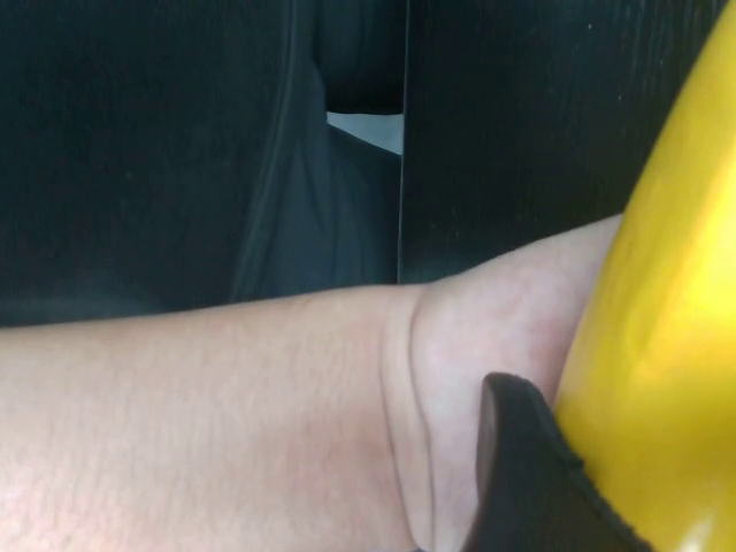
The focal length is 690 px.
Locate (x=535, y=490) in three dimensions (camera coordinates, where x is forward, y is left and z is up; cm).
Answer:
(7.5, -1.8, -2.2)

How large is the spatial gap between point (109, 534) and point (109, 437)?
20 mm

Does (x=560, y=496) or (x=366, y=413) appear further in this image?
(x=366, y=413)

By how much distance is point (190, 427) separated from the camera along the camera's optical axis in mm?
156

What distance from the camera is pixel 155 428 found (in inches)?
6.14

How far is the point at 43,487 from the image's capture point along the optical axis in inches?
6.00

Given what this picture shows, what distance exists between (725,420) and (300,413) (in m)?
0.10

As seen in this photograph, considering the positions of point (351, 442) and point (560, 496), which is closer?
point (560, 496)

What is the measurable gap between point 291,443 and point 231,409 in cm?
1.6

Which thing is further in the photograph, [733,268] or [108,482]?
[108,482]

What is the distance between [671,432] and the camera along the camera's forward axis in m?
0.09

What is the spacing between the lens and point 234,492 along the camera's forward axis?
0.15m

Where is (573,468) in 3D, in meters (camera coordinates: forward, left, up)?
(0.081, -0.024, -0.021)

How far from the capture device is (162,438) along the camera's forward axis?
15.5 centimetres

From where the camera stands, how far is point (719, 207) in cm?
7.7

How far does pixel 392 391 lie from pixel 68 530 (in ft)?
0.25

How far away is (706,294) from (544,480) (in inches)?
1.10

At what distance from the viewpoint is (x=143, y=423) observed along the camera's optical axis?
0.16 meters

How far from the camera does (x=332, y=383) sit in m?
0.16

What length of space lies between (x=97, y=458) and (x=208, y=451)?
2.4cm

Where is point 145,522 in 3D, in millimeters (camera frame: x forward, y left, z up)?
(150, 47, -51)
